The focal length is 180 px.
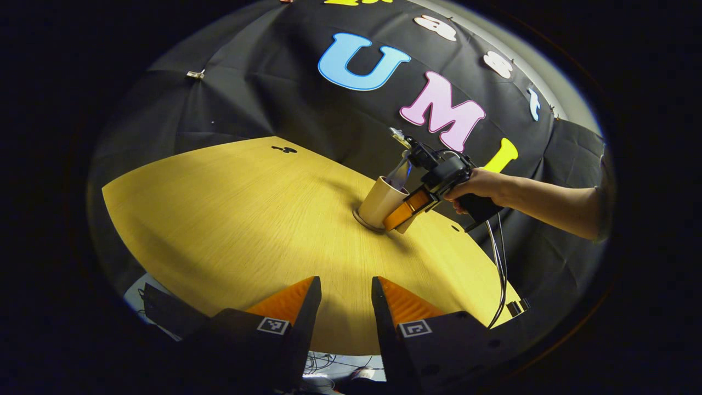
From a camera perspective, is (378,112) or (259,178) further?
(378,112)

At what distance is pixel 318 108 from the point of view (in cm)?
60.6

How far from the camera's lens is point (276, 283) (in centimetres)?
15.5

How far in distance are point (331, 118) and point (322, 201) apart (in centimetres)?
45.6

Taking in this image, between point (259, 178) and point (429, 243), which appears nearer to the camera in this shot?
point (259, 178)

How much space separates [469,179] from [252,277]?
1.112ft

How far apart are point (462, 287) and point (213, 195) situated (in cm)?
53.5

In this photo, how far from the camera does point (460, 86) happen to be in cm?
48.0

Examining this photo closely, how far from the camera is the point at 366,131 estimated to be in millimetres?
660

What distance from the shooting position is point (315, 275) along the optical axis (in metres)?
0.19

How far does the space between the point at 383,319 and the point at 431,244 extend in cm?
42.6

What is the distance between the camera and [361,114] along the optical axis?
0.61m

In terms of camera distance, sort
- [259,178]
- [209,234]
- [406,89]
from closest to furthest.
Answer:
[209,234] < [259,178] < [406,89]

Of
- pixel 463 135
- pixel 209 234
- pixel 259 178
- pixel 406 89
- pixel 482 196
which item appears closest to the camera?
pixel 209 234

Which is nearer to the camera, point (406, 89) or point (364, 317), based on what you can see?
point (364, 317)

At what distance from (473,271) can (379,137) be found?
0.66 metres

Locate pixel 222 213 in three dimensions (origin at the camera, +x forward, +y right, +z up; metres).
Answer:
(0.199, -0.179, -0.018)

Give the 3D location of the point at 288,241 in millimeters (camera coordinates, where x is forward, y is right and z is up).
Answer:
(224, -85, -62)

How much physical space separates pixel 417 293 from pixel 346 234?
6.74 inches

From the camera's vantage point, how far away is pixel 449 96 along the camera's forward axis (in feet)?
1.70

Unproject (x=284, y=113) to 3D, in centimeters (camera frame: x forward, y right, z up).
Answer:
(61.4, -27.4, 41.8)

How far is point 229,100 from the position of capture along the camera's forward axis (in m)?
0.46

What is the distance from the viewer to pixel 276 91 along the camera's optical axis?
20.81 inches
